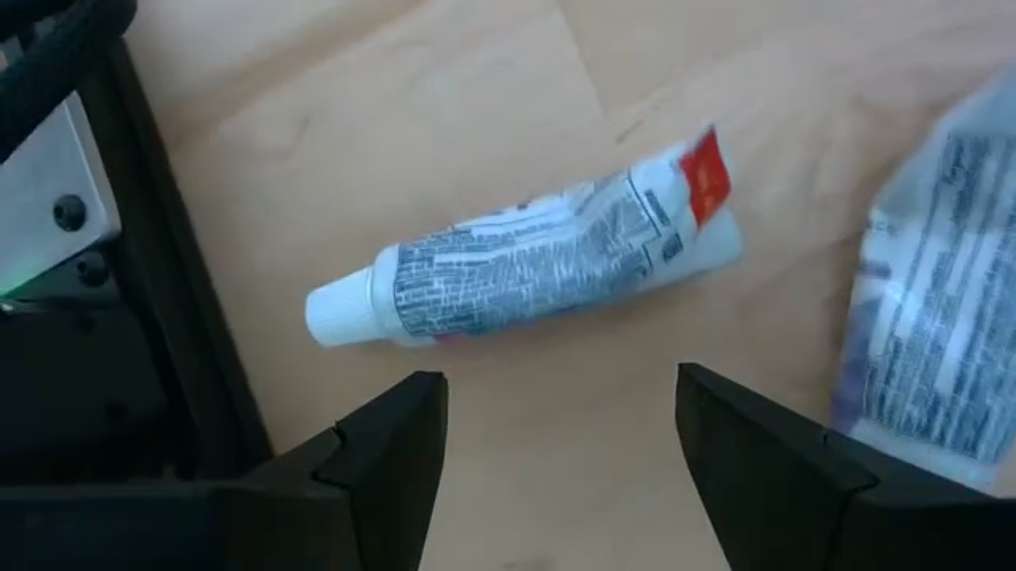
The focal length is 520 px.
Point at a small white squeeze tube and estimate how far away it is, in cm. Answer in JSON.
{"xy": [524, 252], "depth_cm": 11.5}
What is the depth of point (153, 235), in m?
0.146
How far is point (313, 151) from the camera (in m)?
0.152
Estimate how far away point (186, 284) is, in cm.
13.2
